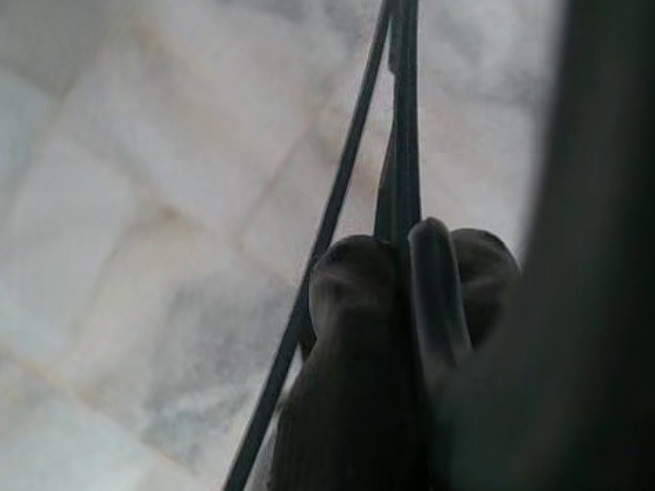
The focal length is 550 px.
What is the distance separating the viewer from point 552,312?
0.247 feet

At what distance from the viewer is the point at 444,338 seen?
7.2 cm

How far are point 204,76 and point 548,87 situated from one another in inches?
14.82

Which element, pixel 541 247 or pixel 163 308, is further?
pixel 163 308

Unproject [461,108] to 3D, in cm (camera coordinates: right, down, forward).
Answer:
(14.6, -14.8, 58.8)

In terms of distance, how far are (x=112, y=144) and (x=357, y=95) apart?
27.9 cm

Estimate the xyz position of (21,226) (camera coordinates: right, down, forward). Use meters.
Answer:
(-0.341, -0.021, 0.640)

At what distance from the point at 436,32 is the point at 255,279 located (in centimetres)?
33.4

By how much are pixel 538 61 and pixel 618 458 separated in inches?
23.30

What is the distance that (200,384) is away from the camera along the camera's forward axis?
0.62 m

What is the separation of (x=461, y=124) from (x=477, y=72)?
0.06m

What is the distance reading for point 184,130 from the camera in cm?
62.0

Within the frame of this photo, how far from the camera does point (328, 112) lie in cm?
60.3

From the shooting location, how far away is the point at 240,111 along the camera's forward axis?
61.3cm

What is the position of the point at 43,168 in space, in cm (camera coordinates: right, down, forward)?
(-31.7, -8.6, 63.7)

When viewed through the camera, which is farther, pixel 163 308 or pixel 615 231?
pixel 163 308

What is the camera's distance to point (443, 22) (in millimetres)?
589

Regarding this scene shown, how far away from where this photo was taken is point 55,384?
635mm

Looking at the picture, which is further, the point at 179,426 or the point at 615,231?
the point at 179,426

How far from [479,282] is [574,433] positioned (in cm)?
2.3

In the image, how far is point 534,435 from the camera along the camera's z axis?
6.6 cm
